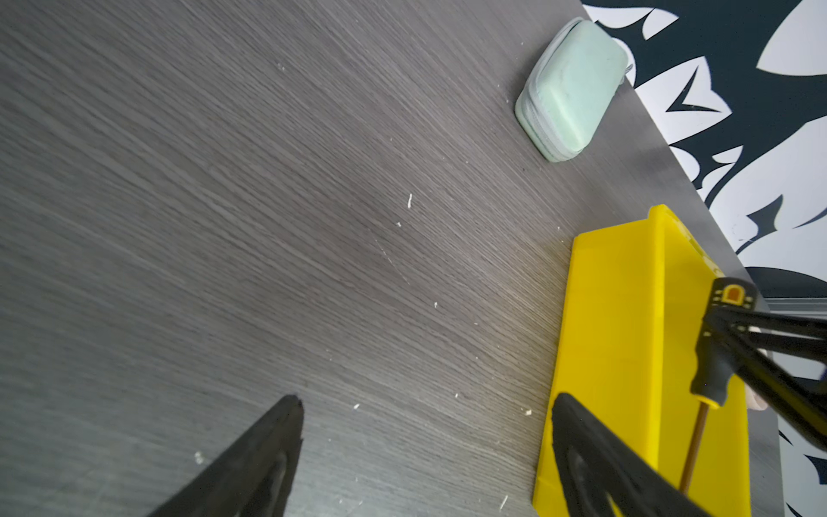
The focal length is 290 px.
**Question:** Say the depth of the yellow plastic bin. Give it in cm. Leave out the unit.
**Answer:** 20.9

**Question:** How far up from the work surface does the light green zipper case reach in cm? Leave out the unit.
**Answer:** 4.4

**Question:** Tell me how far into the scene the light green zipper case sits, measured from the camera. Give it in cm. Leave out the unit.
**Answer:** 23.9

